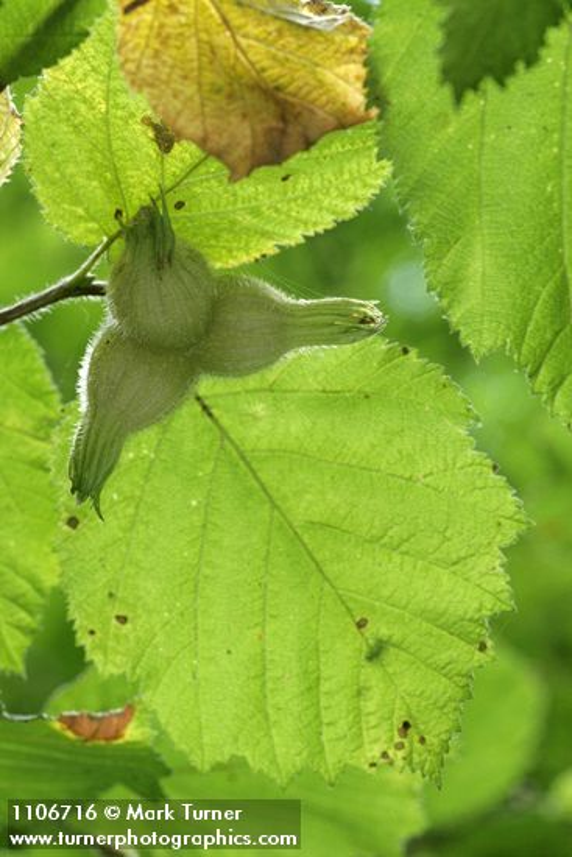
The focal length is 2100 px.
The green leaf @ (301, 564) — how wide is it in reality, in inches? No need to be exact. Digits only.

3

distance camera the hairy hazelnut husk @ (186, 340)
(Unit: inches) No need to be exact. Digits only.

14

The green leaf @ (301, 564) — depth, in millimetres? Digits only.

418

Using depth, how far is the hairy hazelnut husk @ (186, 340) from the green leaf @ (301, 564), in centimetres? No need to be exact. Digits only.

7

